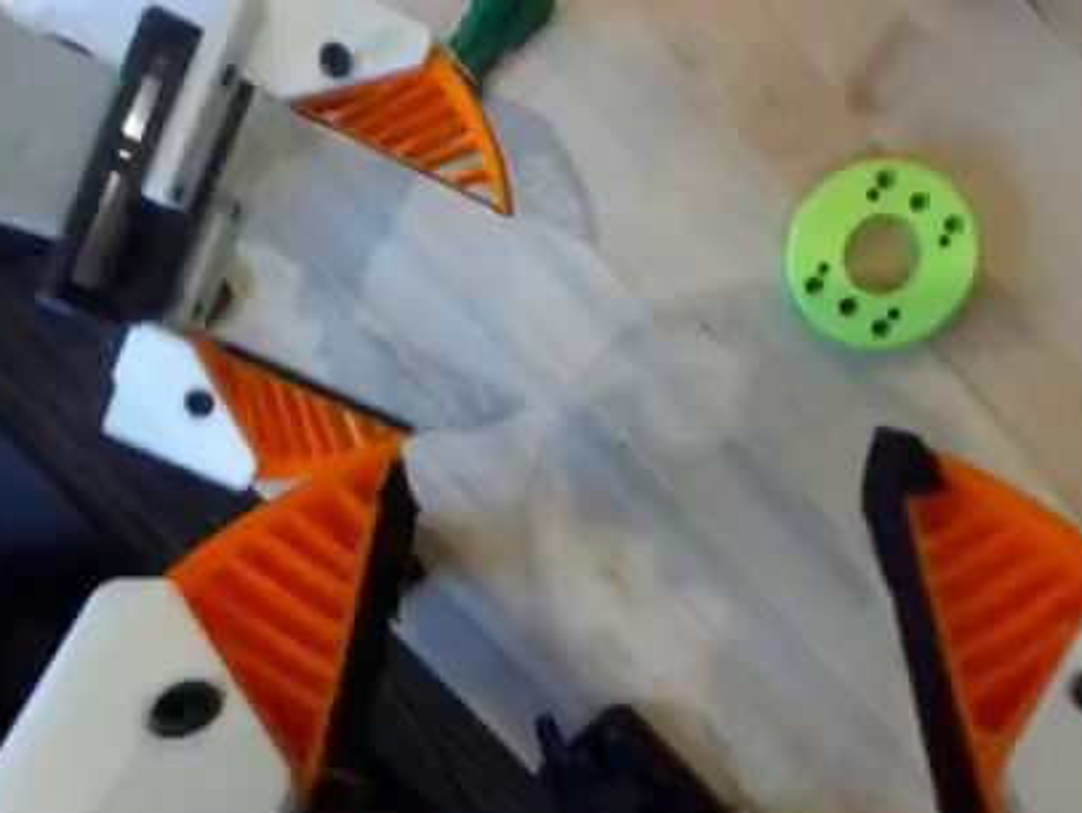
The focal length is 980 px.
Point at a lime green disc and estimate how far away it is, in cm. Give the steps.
Pixel: (886, 187)
Edge pixels: (787, 254), (976, 254)
Size in pixels = 976 − 787 = 189 px
True size ≈ 9.0 cm
Distance from the camera = focal length × true size / size in pixels = 980 × 9.0 / 189 = 46.7 cm
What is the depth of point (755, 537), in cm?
51.4
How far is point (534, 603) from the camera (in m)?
0.53
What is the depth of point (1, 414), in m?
1.41
